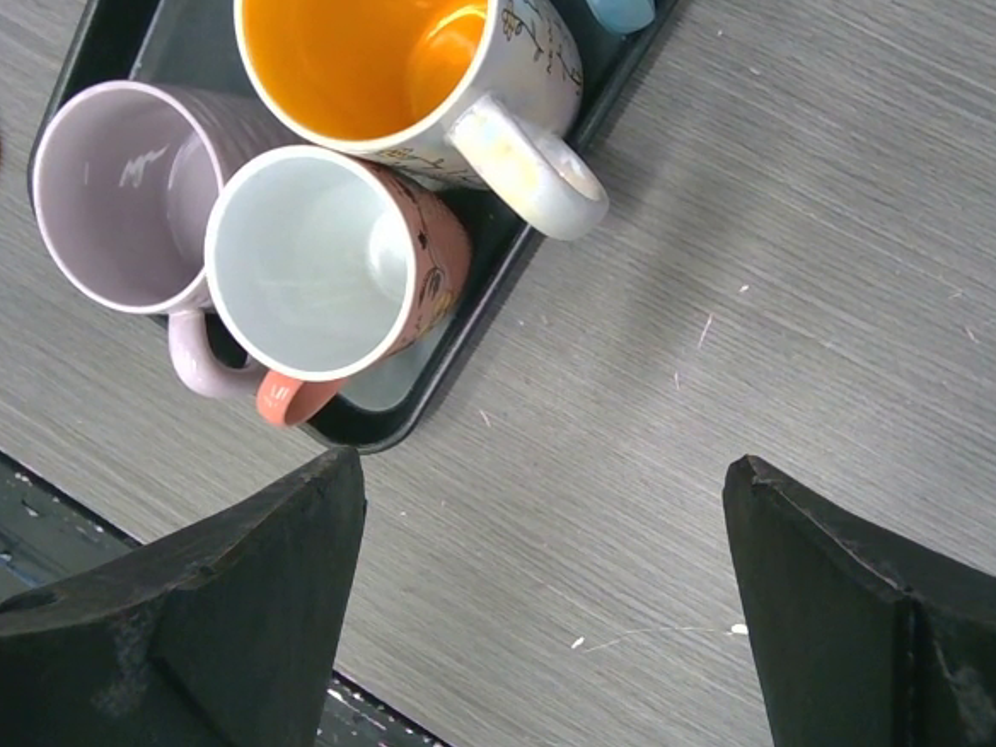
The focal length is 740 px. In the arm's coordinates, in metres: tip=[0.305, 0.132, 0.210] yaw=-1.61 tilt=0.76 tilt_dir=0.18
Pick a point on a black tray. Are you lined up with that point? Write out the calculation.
Black tray: at (157, 31)
Spot straight below the gripper: (639, 360)
Offset right in the picture ≈ -0.242 m
Offset up in the picture ≈ 0.162 m
Picture right, in the arm's axes = (cos(yaw), sin(yaw)) = (cos(-1.61), sin(-1.61)) = (-0.039, -0.999)
Picture up, in the arm's axes = (-sin(yaw), cos(yaw)) = (0.999, -0.039)
Move = offset right * picture right + offset up * picture up = -0.242 * (-0.039, -0.999) + 0.162 * (0.999, -0.039) = (0.171, 0.235) m
New position = tip + move = (0.305, 0.132) + (0.171, 0.235) = (0.476, 0.367) m
Distance to move = sqrt(0.171^2 + 0.235^2) = 0.291 m
Lined up (within 0.02 m)? 0.291 >= 0.02, so no
